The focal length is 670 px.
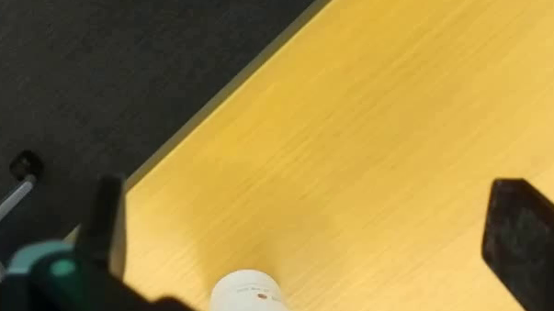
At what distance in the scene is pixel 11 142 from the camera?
1432 millimetres

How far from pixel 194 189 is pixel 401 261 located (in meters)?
0.184

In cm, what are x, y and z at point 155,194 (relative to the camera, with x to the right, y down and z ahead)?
(-9.5, 3.0, 52.4)

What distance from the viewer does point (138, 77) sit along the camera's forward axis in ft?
4.656

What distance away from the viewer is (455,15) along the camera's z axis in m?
0.507

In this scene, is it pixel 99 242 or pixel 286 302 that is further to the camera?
pixel 286 302

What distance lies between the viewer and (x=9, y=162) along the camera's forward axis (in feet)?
4.755

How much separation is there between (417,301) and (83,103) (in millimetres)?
1006

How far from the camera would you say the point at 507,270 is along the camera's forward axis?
0.528 feet

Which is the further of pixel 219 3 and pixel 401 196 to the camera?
pixel 219 3

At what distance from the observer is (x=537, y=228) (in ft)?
0.481

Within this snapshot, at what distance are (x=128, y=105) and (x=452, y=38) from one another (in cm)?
103.4

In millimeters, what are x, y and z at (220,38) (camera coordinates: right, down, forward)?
(-121, -248, 1415)

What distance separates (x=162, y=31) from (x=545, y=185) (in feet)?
3.186

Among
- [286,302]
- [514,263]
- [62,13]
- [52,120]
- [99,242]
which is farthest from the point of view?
[52,120]

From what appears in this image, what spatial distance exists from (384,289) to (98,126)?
997mm

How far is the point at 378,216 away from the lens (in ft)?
1.848

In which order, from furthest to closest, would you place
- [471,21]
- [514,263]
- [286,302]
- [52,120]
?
[52,120] → [286,302] → [471,21] → [514,263]

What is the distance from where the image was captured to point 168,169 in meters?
0.518

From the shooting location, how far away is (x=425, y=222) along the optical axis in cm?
57.2

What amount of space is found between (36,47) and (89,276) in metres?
1.353

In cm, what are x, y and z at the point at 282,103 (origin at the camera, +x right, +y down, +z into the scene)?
(0.3, -4.0, 51.3)

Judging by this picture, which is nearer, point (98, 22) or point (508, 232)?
point (508, 232)
